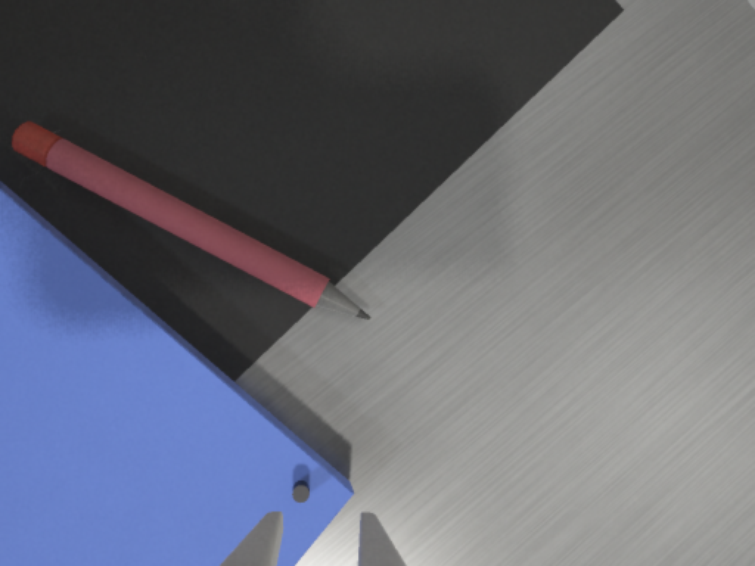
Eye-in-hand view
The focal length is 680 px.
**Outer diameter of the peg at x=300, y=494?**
0.005 metres.

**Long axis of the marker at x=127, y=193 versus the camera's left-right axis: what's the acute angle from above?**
27 degrees.

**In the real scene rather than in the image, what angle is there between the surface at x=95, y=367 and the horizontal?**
0 degrees.

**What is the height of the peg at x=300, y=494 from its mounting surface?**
0.008 metres.

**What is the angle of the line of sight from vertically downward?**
9 degrees.

